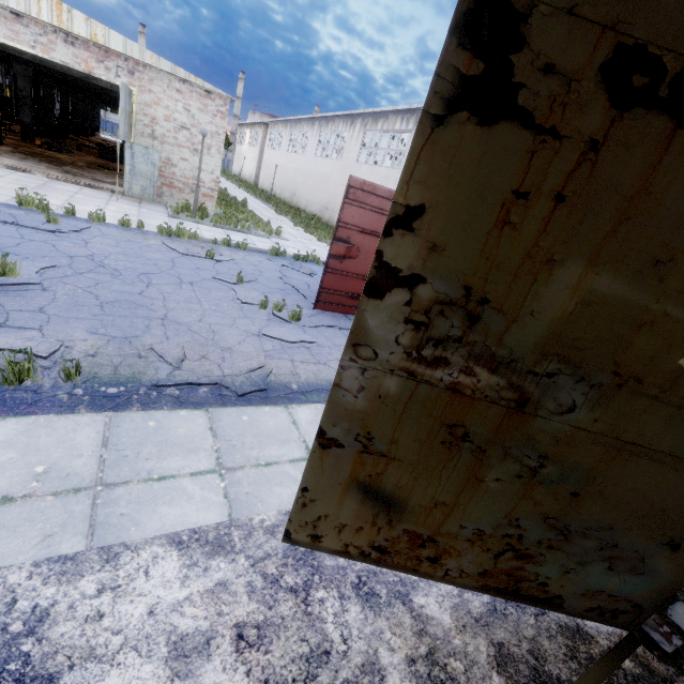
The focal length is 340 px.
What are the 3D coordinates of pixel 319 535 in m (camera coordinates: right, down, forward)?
(-0.16, 1.37, 2.42)

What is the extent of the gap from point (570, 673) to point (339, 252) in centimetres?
708

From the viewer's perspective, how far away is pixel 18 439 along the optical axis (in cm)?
307

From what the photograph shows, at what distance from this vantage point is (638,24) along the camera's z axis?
128 cm

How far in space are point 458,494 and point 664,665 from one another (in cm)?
210

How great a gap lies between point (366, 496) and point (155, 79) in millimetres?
17754

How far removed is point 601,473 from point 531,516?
50cm

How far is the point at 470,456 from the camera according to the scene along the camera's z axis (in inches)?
82.1

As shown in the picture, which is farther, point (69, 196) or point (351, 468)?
point (69, 196)

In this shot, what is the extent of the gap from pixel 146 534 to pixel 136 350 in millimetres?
2884

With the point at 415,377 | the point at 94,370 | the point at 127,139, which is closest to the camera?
the point at 415,377

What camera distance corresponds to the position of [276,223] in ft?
68.6

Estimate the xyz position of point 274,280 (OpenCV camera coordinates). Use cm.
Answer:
(-192, -175, 977)

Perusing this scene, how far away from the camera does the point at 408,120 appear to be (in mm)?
19572

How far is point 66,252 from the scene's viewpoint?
7266 mm

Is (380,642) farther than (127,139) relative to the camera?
No

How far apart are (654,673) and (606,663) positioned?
0.40 m

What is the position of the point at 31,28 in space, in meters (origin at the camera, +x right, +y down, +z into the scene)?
(-10.55, -10.67, 11.63)

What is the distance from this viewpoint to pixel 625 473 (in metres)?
2.07

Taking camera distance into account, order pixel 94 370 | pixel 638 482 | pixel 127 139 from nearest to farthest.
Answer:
pixel 638 482 < pixel 94 370 < pixel 127 139

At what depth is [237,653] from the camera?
6.60ft

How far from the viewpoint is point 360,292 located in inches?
338

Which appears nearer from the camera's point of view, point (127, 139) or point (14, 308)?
point (14, 308)
